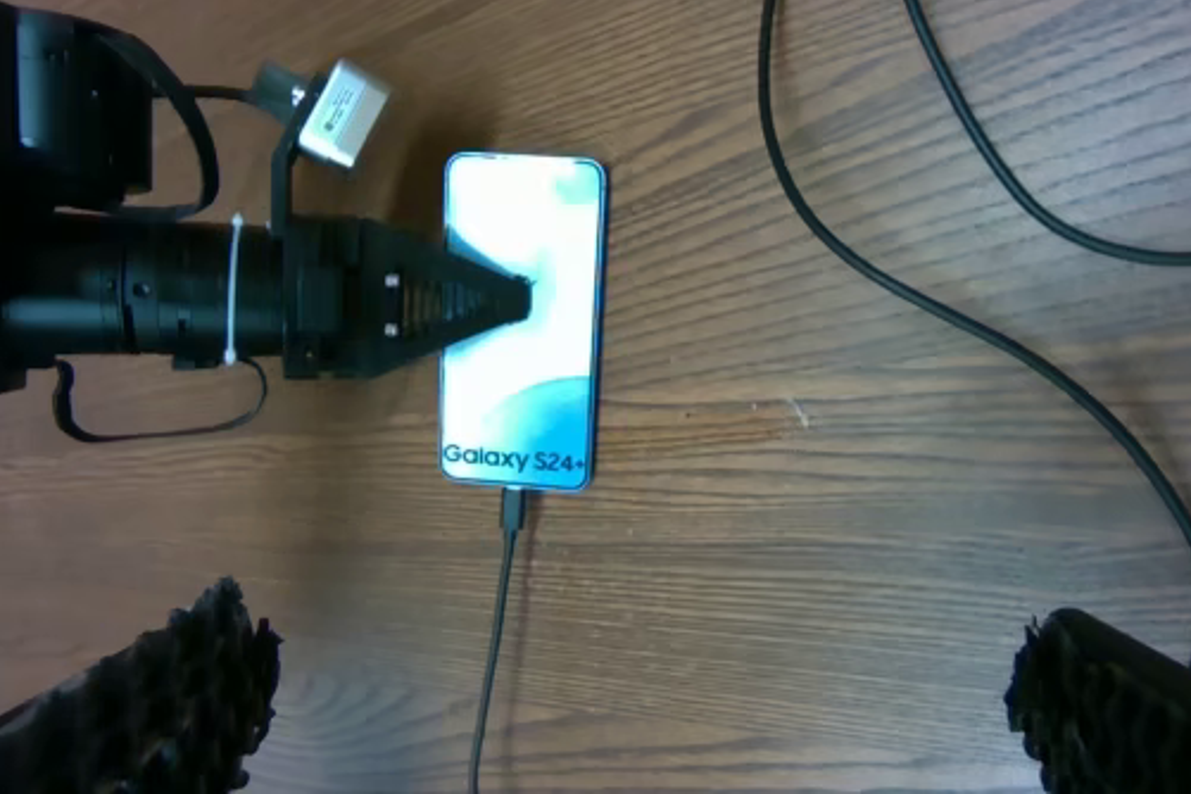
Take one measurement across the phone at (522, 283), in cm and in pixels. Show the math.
Physical span ≈ 16.2 cm
Opposite edges: (518, 485), (526, 155)
Span in the image = sqrt((526 - 518)^2 + (485 - 155)^2) = 330 px
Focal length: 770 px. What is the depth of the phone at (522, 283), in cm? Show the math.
Depth = focal length * physical span / span in the image = 770 * 16.2 / 330 = 37.8 cm
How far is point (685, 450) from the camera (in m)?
0.357
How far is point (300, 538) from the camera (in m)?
0.497
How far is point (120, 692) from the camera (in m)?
0.069
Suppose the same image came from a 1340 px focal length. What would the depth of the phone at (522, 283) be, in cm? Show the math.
Depth = focal length * physical span / span in the image = 1340 * 16.2 / 330 = 65.8 cm
